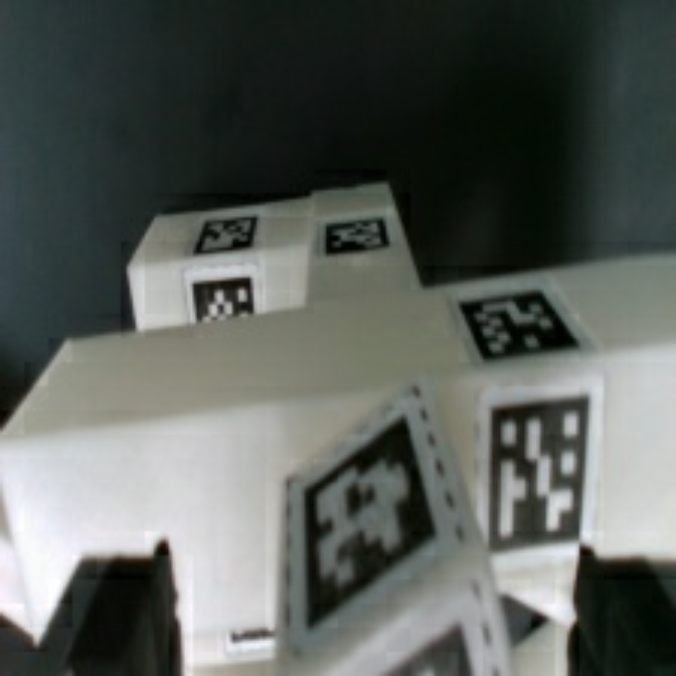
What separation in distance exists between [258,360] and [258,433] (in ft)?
0.042

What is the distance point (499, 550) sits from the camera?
0.338 feet

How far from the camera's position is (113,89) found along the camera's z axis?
17.5 cm

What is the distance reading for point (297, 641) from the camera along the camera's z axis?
68 millimetres

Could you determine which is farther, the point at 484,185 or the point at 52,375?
the point at 484,185

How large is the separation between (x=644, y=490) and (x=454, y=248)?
0.328 ft

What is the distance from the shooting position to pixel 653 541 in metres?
0.105

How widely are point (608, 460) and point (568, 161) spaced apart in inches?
4.19

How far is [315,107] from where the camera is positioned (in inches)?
7.04

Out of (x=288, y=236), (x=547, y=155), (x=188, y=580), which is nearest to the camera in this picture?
(x=188, y=580)

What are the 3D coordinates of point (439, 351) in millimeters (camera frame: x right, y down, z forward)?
(21, 2, 102)

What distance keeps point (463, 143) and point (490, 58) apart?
0.019 m

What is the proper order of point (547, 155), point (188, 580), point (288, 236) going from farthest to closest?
point (547, 155) → point (288, 236) → point (188, 580)

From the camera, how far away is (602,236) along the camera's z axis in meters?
0.193

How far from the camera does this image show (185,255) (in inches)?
6.39

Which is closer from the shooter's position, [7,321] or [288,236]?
[288,236]

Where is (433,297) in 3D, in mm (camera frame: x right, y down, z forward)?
(22, -5, 118)

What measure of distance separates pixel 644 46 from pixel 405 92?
0.089 m

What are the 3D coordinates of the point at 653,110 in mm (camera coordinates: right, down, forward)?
(119, -48, 183)

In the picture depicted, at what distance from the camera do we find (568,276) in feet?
0.387

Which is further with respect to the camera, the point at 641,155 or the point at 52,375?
the point at 641,155

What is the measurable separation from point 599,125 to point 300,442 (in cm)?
14.9

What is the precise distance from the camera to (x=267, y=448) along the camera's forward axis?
3.80 inches
